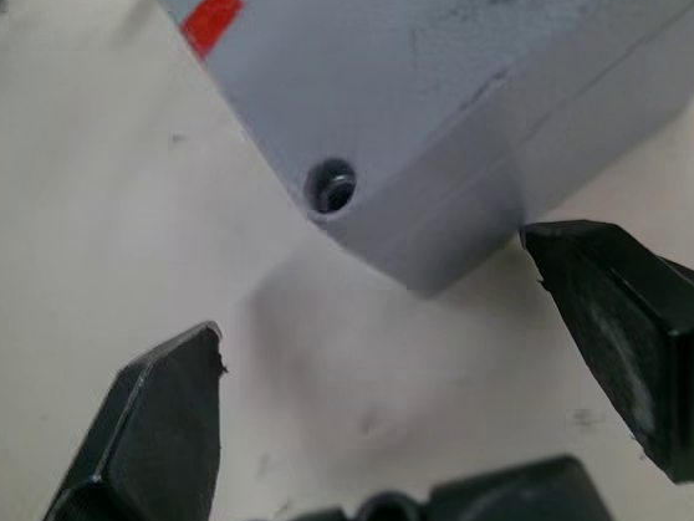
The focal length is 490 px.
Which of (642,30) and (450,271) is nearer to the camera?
(642,30)

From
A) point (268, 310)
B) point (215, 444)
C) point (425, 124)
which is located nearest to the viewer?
point (425, 124)

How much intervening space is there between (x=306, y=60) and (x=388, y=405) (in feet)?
0.237

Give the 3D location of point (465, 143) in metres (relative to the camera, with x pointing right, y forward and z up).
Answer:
(0.015, 0.064, 0.015)

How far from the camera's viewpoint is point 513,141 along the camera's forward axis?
0.071m

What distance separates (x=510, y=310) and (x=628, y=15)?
58 millimetres

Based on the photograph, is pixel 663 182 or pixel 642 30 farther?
pixel 663 182

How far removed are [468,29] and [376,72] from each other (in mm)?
13

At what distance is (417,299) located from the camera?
0.112 m

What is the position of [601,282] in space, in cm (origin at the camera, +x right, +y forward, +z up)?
(3.8, 7.4, -0.3)

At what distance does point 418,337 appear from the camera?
10.9cm

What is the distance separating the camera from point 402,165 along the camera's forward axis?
6.1 cm

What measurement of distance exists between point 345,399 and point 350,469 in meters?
0.015

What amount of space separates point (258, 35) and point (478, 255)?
0.197 ft

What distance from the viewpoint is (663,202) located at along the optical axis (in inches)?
3.97

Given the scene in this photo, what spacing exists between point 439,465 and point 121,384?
2.48 inches

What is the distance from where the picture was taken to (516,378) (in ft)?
0.321

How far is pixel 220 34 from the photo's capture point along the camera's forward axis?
0.080 metres

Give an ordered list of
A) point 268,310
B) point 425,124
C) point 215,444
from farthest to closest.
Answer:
point 268,310
point 215,444
point 425,124

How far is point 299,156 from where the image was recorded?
69 millimetres

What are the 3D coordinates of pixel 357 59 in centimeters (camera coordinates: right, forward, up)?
(0.1, 7.0, 2.9)

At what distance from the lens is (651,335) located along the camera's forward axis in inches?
2.54
